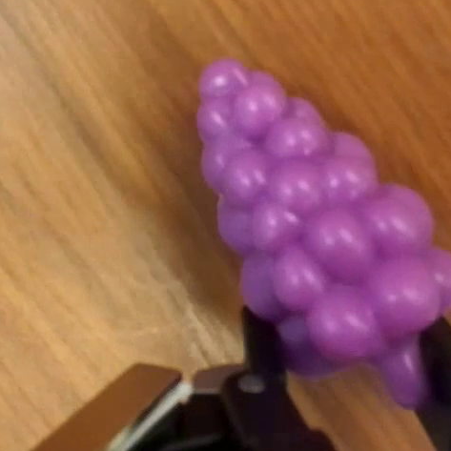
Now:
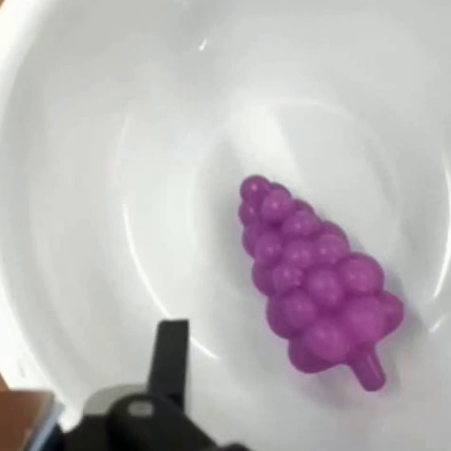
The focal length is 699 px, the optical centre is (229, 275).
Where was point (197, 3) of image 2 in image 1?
out of view
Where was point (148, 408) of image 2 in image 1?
on the gripper
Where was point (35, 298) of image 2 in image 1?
out of view
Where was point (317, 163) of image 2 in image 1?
out of view
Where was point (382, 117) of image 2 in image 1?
out of view
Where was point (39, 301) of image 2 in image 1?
out of view
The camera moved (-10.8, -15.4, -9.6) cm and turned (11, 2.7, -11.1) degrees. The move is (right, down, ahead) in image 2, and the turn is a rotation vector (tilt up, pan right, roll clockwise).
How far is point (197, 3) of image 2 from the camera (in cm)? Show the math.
Same point in image 1: out of view, so can't triangulate
Depth by eye ≈ 22.5 cm
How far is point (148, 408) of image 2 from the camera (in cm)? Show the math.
Same point in image 1: it moves with the camera, so can't triangulate
Depth by eye ≈ 12.0 cm
